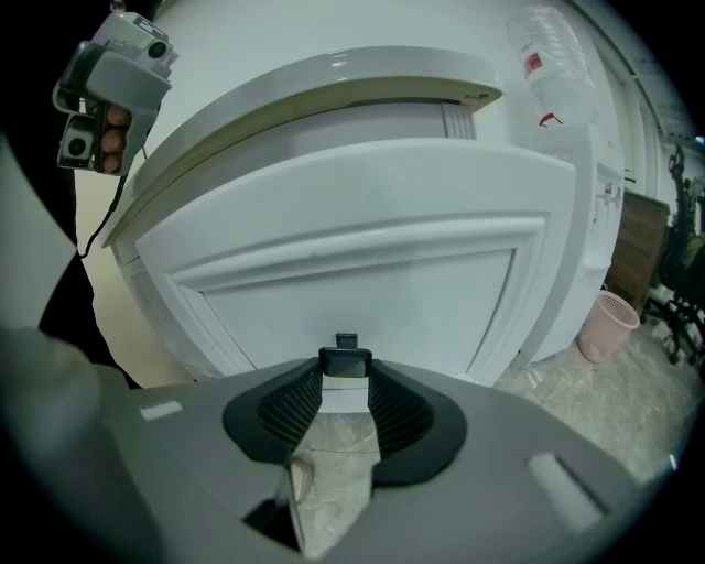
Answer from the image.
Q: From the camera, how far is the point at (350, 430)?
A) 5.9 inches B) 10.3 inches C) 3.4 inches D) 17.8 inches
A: D
